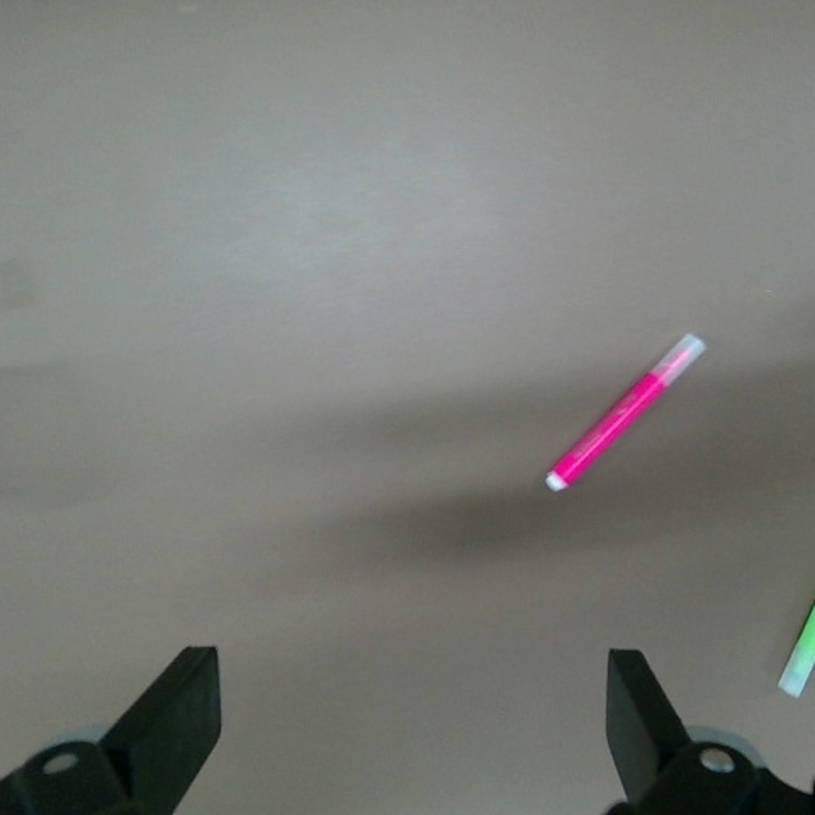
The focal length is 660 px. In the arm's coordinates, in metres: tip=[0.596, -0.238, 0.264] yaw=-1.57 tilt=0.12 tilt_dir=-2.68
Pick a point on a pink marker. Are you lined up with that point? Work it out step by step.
Pink marker: at (661, 377)
Spot straight below the gripper: (418, 431)
Gap right in the image ≈ 0.157 m
Gap up in the image ≈ 0.031 m
Image right, in the arm's axes = (cos(yaw), sin(yaw)) = (cos(-1.57), sin(-1.57)) = (0.001, -1.000)
Image up, in the arm's axes = (-sin(yaw), cos(yaw)) = (1.000, 0.001)
Move = gap right × image right + gap up × image up = 0.157 × (0.001, -1.000) + 0.031 × (1.000, 0.001) = (0.031, -0.157) m
Goal = tip + move = (0.596, -0.238) + (0.031, -0.157) = (0.627, -0.395) m
Distance to move = √(0.031² + (-0.157)²) = 0.160 m
Lined up (within 0.02 m)? 0.160 ≥ 0.02, so no
